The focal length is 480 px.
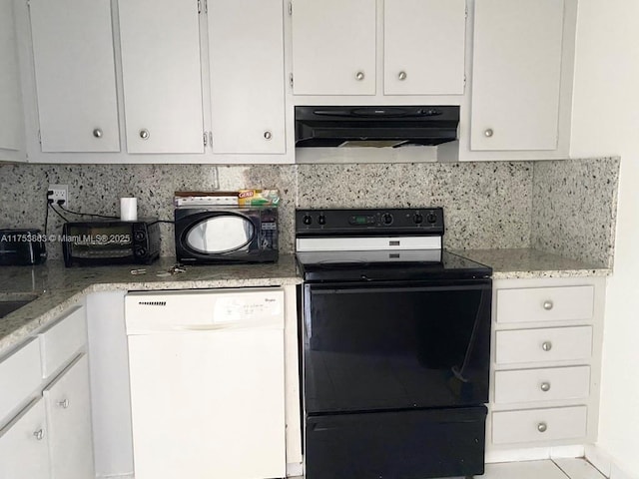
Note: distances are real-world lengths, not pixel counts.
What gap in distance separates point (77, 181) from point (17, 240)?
1.27 feet

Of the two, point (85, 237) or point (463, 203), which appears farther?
point (463, 203)

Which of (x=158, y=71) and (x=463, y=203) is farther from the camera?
(x=463, y=203)

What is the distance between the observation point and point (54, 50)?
2.00 metres

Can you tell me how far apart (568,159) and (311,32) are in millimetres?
1347

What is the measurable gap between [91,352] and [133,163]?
32.3 inches

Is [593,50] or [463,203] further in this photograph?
[463,203]

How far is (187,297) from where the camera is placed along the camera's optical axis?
1.84m

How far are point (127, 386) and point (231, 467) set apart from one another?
531 millimetres

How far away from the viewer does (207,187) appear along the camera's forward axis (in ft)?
7.88

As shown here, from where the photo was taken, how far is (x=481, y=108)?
7.16ft

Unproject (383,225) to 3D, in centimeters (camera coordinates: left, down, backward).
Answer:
(-32, -7, -239)

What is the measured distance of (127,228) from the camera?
2.11 m

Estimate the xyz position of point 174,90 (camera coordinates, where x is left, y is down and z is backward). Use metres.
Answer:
(0.63, -0.64, -2.05)

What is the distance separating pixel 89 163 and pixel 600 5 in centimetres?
230

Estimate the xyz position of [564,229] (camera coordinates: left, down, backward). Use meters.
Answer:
(-1.20, -0.05, -2.32)

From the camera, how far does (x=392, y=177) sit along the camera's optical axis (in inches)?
98.2

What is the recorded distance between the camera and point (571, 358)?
2.09 metres

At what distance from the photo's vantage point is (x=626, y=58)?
188cm

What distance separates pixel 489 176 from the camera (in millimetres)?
2549

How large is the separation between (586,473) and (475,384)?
0.68 meters
